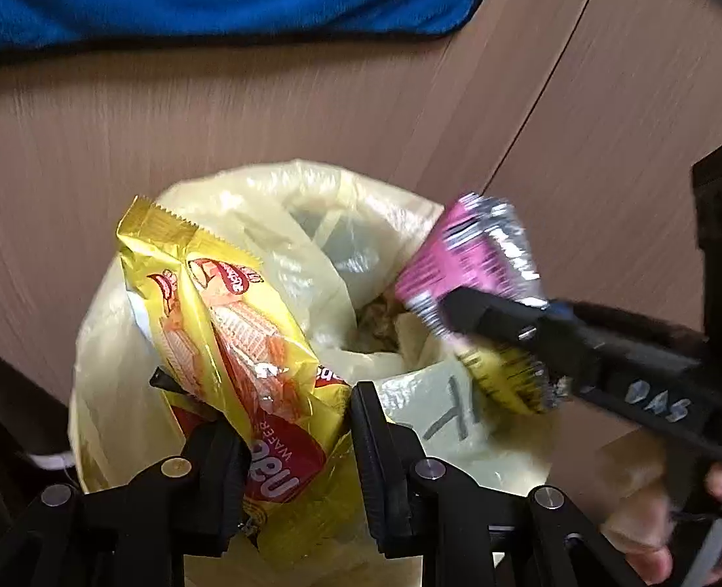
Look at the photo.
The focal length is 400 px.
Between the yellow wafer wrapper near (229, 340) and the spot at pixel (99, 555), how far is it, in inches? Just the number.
2.3
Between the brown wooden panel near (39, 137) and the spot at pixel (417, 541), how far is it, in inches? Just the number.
8.0
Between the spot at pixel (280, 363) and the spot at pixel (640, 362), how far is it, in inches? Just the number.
3.9
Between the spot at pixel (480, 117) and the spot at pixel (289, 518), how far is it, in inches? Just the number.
12.5
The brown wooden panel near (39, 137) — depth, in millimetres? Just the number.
127
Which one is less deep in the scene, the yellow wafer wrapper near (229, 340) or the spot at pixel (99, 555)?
spot at pixel (99, 555)
